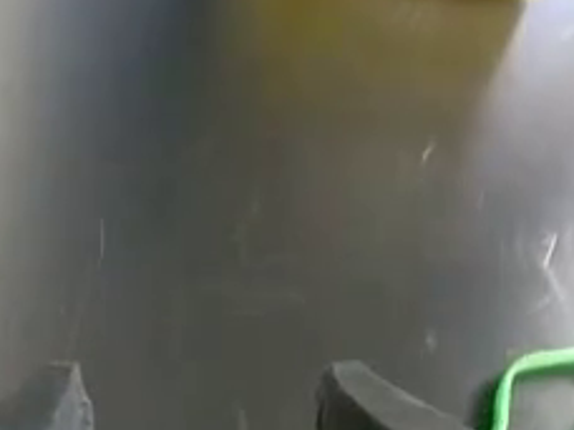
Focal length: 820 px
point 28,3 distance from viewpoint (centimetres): 25.5
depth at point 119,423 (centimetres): 18.3
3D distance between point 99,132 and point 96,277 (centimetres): 5.0
